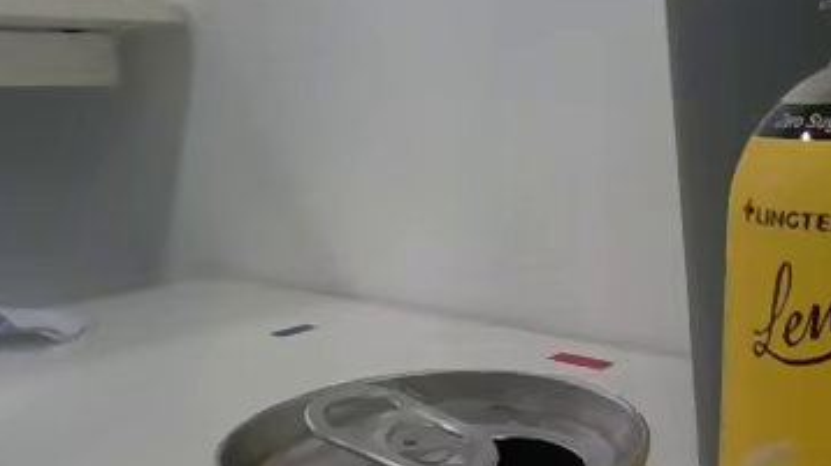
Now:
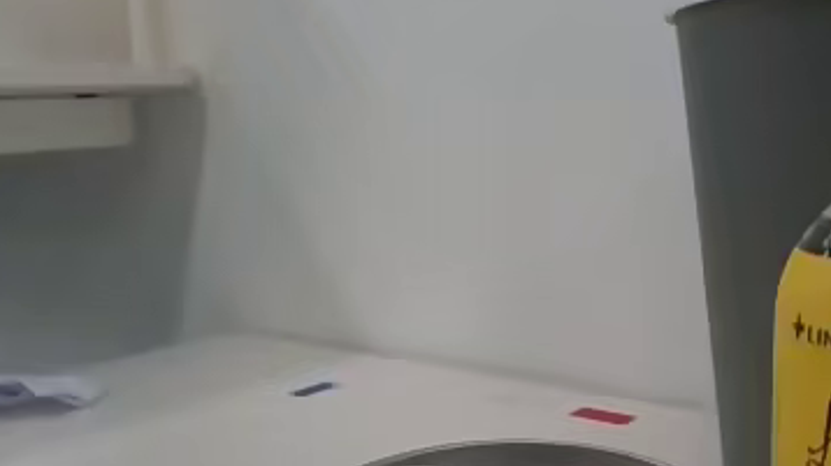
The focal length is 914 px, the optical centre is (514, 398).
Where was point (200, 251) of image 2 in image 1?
[186, 193]
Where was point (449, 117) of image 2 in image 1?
[437, 58]
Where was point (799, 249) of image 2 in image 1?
[755, 136]
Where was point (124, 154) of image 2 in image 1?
[110, 92]
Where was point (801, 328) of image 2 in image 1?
[751, 210]
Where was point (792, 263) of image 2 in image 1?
[747, 151]
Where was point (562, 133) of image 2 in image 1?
[550, 76]
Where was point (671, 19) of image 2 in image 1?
out of view
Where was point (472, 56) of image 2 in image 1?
out of view
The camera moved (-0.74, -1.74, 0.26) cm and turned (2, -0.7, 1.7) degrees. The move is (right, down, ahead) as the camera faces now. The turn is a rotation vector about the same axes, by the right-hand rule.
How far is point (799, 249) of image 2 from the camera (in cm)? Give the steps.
In image 1: (755, 136)
Lens distortion: small
Without the rotation = (755, 136) rotated by (-2, 0.7, -1.7) degrees = (757, 162)
Shift in y = 162 − 249 = -87 px
Pixels from centre = 162 − 398 = -236 px
Depth = (focal length × move down − pixels from centre × move ahead) / shift = (914 × (-1.74) − (-236) × 0.26) / (-87) = (-1590.36 − (-61.36)) / (-87) = -1529 / (-87) = 17.6 cm
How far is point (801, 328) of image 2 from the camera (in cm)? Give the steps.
In image 1: (751, 210)
Lens distortion: small
Without the rotation = (751, 210) rotated by (-2, 0.7, -1.7) degrees = (756, 235)
Shift in y = 235 − 328 = -93 px
Pixels from centre = 235 − 398 = -163 px
Depth = (focal length × move down − pixels from centre × move ahead) / shift = (914 × (-1.74) − (-163) × 0.26) / (-93) = (-1590.36 − (-42.38)) / (-93) = -1547.98 / (-93) = 16.6 cm
